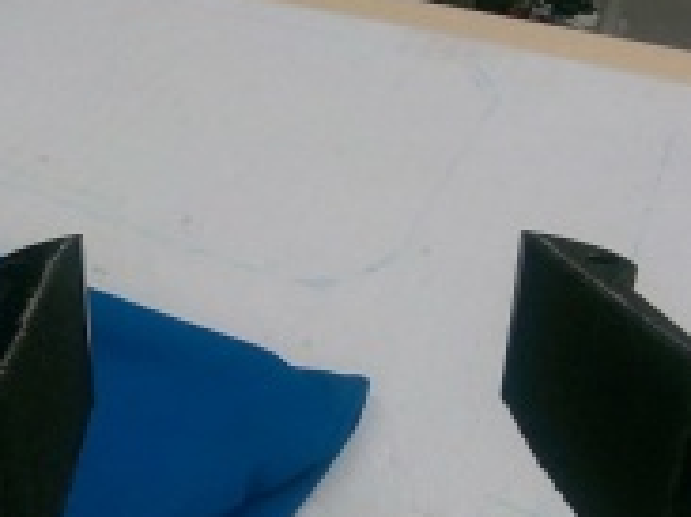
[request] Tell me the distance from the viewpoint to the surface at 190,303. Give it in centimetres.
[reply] About 26.4cm
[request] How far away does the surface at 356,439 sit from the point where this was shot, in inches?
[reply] About 8.9in
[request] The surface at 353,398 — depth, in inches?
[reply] About 9.0in
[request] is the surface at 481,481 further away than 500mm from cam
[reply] No
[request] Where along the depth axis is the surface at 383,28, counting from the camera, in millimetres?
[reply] About 430mm
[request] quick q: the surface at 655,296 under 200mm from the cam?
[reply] No
